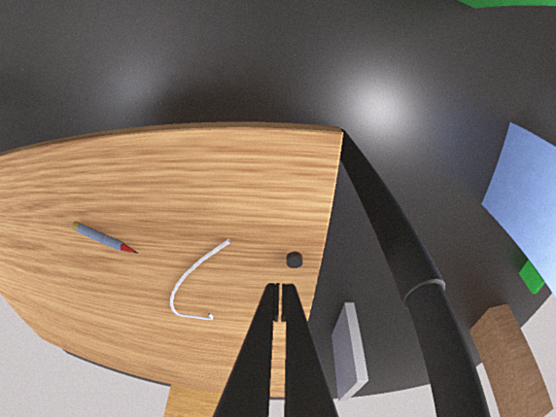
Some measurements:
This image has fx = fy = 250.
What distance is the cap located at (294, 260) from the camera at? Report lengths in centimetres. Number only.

35.5

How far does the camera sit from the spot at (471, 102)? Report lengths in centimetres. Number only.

100.0

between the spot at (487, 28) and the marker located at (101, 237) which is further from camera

spot at (487, 28)

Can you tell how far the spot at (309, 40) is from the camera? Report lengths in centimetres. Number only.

92.4

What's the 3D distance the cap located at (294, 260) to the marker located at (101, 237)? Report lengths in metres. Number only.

0.312

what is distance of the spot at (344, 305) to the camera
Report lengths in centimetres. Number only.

186.7

